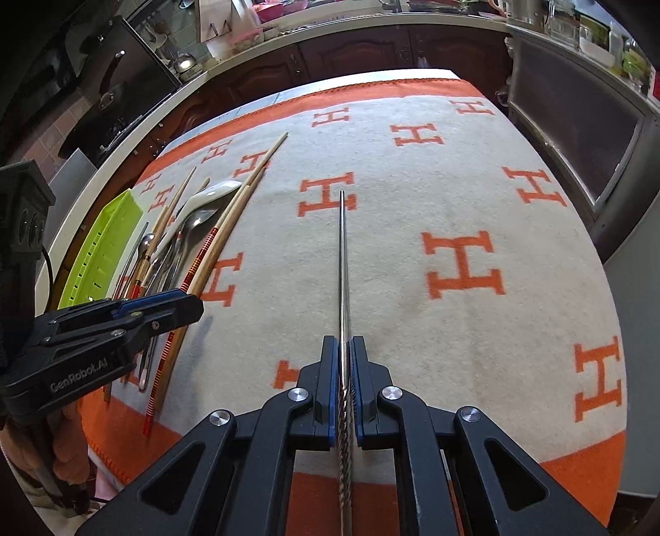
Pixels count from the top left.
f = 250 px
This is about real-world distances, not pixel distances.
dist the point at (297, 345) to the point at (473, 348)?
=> 9.7 cm.
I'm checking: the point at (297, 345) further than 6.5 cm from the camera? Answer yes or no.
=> Yes.
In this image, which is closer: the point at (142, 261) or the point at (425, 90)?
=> The point at (142, 261).
